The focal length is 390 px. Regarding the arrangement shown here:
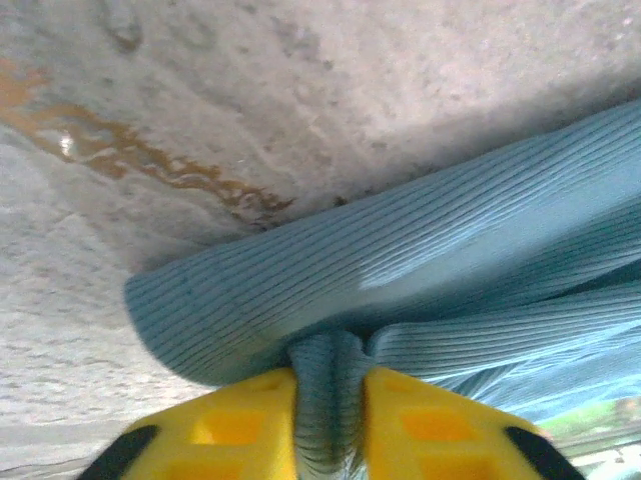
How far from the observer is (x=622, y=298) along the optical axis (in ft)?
0.366

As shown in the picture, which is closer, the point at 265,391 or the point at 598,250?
the point at 265,391

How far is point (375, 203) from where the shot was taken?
8.0cm

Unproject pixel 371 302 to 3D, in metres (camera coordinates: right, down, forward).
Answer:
(0.011, 0.015, 0.092)

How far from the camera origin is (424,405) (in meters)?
0.070

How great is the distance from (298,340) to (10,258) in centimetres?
5.8

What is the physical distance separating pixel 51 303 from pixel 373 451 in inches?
2.75

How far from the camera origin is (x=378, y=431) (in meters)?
0.064

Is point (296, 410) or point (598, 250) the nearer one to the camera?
point (296, 410)

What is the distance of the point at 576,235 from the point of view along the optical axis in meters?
0.100

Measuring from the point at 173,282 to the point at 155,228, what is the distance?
1.2 cm

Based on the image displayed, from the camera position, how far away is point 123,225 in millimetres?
72

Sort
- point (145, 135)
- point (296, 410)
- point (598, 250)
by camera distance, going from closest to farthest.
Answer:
point (145, 135) → point (296, 410) → point (598, 250)

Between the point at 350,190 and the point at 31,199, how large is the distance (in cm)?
5.5

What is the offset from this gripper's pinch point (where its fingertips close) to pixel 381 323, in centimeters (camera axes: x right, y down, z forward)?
(1.3, -1.3, 0.9)

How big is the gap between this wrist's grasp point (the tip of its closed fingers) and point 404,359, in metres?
0.021

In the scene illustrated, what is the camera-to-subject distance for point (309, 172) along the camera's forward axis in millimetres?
74

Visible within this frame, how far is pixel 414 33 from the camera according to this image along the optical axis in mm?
61

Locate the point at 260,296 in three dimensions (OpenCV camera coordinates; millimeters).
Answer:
(-13, 11, 79)

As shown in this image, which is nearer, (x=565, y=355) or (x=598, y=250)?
(x=598, y=250)

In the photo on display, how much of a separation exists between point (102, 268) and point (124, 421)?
0.066 metres

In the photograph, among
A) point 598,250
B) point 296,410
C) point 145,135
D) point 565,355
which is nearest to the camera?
point 145,135

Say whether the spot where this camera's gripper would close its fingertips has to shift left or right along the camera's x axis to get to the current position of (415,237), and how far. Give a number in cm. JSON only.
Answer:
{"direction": "right", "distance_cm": 1.7}

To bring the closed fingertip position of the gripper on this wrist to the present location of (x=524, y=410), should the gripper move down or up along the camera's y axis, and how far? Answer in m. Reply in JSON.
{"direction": "down", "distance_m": 0.035}

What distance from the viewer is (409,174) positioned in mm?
80

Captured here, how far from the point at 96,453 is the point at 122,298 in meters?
0.078

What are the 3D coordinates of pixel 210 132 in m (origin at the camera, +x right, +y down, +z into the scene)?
(-0.019, -0.018, 0.064)
